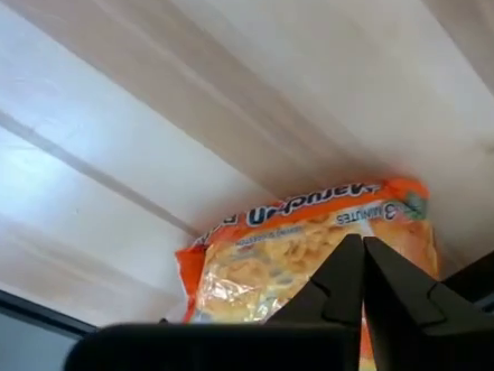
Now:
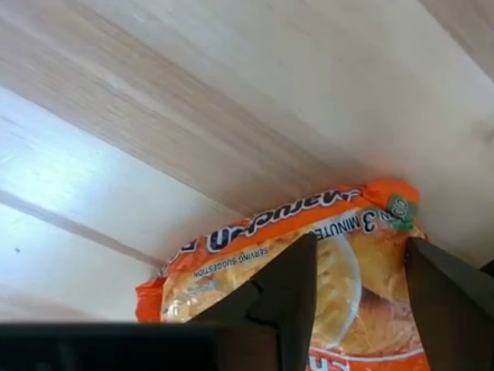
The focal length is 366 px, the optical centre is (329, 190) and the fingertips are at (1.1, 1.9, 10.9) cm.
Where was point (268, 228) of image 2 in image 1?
[302, 210]
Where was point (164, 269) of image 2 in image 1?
[205, 237]
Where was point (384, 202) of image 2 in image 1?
[403, 197]
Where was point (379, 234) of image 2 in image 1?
[397, 222]
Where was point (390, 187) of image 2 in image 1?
[407, 185]
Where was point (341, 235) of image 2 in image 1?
[365, 221]
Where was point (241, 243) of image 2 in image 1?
[278, 221]
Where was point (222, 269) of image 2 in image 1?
[261, 241]
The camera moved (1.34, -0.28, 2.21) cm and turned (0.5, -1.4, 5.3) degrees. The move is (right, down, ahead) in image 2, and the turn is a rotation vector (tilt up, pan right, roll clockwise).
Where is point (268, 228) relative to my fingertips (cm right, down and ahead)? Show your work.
Same point in image 1: (302, 210)
Lens distortion: small
With the camera's turn undone = (302, 210) rotated by (-0.5, 1.4, -5.3) degrees = (313, 215)
Disparity in x = 313 - 268 = 45 px
Pixels from centre = 313 - 329 = -16 px
Depth = (focal length * move right - pixels from centre * move ahead) / disparity = (366 * 1.34 - (-16) * 2.21) / 45 = (490.44 - (-35.36)) / 45 = 525.8 / 45 = 11.7 cm
Right of the camera = (x - centre x) * depth / focal length = (268 - 329) * 11.7 / 366 = -1.9 cm
Down from the camera = (y - centre y) * depth / focal length = (228 - 190) * 11.7 / 366 = 1.2 cm
Offset = (right, down, depth) - fingertips = (-1.9, 1.2, 11.7) - (1.1, 1.9, 10.9) = (-3.0, -0.7, 0.8) cm
Between the fingers? maybe
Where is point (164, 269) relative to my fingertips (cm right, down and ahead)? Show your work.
Same point in image 1: (205, 237)
Lens distortion: small
With the camera's turn undone = (205, 237) rotated by (-0.5, 1.4, -5.3) degrees = (220, 251)
Disparity in x = 220 - 164 = 56 px
Pixels from centre = 220 - 329 = -109 px
Depth = (focal length * move right - pixels from centre * move ahead) / disparity = (366 * 1.34 - (-109) * 2.21) / 56 = (490.44 - (-240.89)) / 56 = 731.33 / 56 = 13.1 cm
Right of the camera = (x - centre x) * depth / focal length = (164 - 329) * 13.1 / 366 = -5.9 cm
Down from the camera = (y - centre y) * depth / focal length = (269 - 190) * 13.1 / 366 = 2.8 cm
Offset = (right, down, depth) - fingertips = (-5.9, 2.8, 13.1) - (1.1, 1.9, 10.9) = (-7.0, 0.9, 2.2) cm
Between the fingers? no
